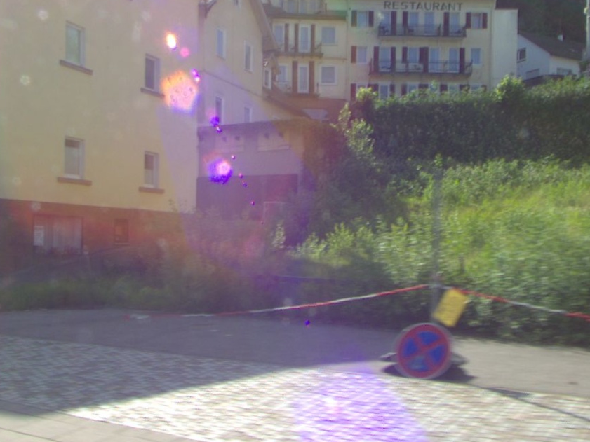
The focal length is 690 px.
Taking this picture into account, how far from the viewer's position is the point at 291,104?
156ft

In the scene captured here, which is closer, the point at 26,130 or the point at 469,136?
the point at 26,130

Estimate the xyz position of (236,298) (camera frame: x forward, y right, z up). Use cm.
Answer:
(1389, -119, -152)

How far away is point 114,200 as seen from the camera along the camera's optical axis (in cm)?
2501

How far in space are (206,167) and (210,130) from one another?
190 centimetres

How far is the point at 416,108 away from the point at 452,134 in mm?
2783

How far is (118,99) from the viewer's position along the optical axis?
2522 cm

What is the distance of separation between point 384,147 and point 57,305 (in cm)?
2740

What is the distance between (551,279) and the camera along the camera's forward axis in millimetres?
10243

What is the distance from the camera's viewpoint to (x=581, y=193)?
27171 mm

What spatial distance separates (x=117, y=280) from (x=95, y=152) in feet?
25.3

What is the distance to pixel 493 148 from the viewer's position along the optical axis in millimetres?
37675

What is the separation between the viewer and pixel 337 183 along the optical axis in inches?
1159

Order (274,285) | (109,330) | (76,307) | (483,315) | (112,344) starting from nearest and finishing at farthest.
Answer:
(112,344), (109,330), (483,315), (274,285), (76,307)

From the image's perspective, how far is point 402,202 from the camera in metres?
31.4

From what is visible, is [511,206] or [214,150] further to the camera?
[214,150]

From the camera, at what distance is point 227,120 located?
3853 cm

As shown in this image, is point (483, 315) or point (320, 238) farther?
point (320, 238)

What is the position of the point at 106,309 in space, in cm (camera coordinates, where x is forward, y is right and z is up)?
(1417, -392, -178)

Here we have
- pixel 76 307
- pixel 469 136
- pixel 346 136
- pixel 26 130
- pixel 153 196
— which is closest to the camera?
pixel 76 307

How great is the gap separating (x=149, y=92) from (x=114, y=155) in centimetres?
327

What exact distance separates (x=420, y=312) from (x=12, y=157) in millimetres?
14362

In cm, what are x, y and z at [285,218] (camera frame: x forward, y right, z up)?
(2479, -35, 7)
